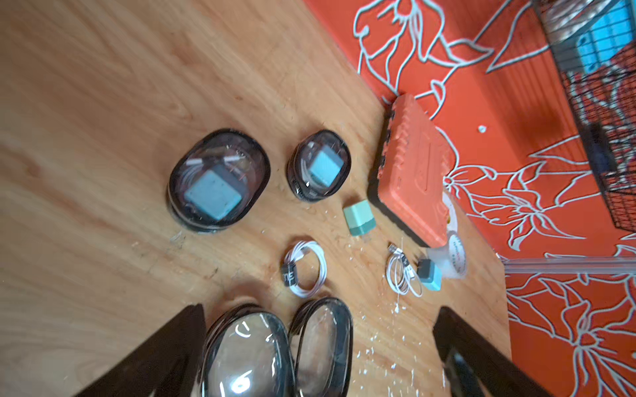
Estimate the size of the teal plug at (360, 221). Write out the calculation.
True size ≈ 4.5 cm
Endpoints: (354, 204), (365, 233)
Size in the image = √((365 − 354)² + (233 − 204)²) = 31 px
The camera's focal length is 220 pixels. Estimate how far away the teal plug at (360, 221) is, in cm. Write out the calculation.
Distance from the camera = focal length × true size ÷ size in the image = 220 × 4.5 ÷ 31 = 31.9 cm
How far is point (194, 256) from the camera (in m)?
0.214
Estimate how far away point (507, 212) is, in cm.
65.3
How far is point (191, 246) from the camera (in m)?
0.215
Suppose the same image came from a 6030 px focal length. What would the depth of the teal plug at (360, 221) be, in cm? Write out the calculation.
Distance from the camera = focal length × true size ÷ size in the image = 6030 × 4.5 ÷ 31 = 875.3 cm
